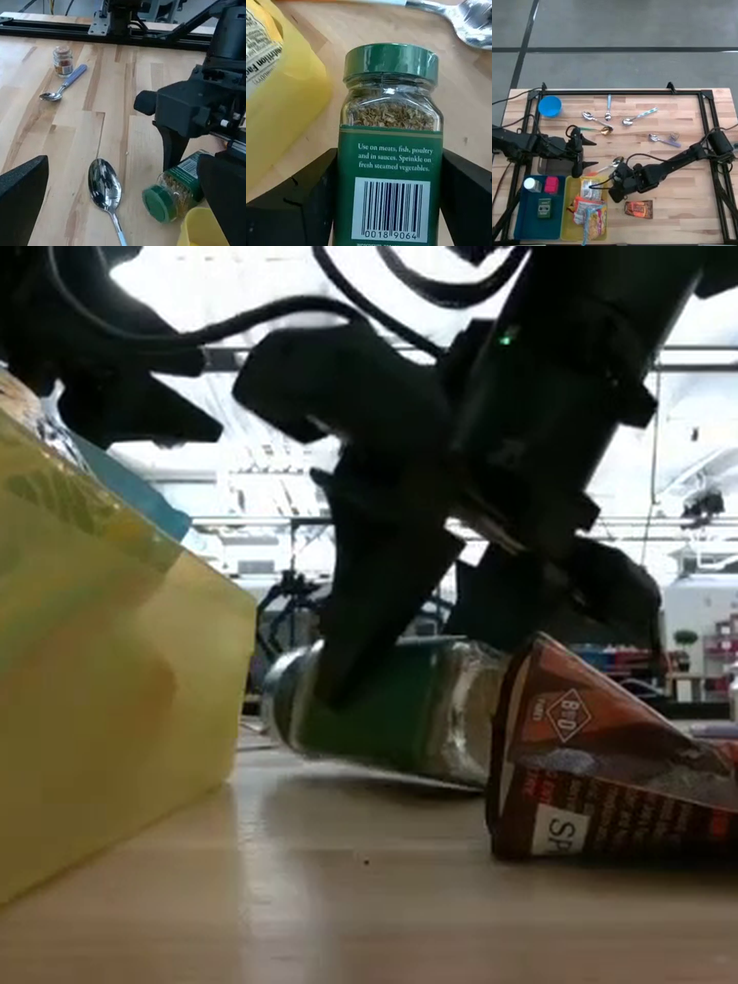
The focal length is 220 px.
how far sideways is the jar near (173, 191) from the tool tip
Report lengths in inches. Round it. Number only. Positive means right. 3
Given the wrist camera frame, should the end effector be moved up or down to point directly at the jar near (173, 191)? down
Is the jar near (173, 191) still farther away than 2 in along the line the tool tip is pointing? Yes
